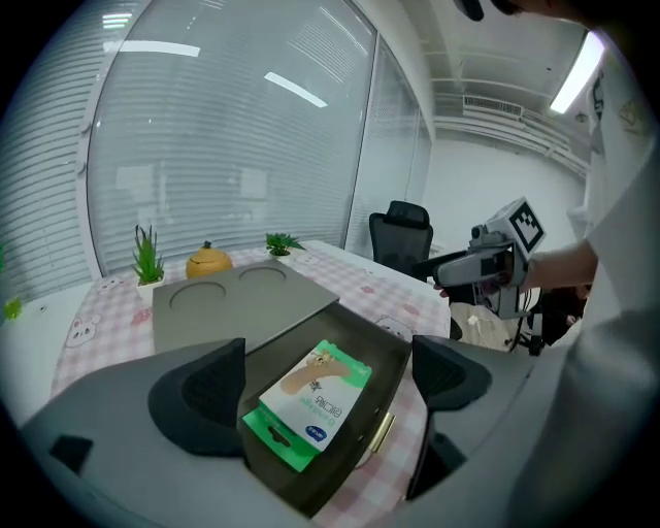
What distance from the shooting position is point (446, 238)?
2.392 m

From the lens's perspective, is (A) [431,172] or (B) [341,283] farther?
(A) [431,172]

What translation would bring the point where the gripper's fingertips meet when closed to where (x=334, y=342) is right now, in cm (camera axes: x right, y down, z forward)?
(-0.3, 6.2, 9.8)

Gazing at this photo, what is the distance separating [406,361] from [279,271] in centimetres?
25.5

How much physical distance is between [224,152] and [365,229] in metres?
1.020

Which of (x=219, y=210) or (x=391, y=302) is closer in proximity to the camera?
(x=391, y=302)

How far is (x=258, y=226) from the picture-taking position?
536mm

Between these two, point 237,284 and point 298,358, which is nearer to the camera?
point 298,358

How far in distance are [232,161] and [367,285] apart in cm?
54.7

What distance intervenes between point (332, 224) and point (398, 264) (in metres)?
0.577

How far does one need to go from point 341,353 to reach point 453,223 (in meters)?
3.117

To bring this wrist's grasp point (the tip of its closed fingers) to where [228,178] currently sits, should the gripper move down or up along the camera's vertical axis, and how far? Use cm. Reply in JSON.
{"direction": "up", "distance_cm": 31.4}

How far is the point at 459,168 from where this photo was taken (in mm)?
2055

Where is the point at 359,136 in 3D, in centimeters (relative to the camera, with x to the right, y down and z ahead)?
(16.4, -73.7, 75.2)

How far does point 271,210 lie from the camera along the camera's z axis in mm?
557

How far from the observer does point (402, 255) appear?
108.0cm

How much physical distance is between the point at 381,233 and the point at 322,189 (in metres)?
0.564

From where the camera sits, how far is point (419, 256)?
42.85 inches

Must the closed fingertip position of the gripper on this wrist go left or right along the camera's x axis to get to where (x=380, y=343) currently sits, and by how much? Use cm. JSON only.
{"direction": "right", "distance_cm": 6.2}

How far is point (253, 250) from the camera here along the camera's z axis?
50.4cm

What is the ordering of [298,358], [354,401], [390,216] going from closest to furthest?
[354,401] → [298,358] → [390,216]

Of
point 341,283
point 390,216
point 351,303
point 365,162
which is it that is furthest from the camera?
point 390,216

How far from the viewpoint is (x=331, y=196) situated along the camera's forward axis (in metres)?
0.776

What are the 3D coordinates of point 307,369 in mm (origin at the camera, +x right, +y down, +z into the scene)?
(-25, 114, 146)

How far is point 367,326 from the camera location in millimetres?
214

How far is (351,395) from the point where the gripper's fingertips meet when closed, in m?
0.080

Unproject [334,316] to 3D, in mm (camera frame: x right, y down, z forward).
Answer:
(6, 86, 244)
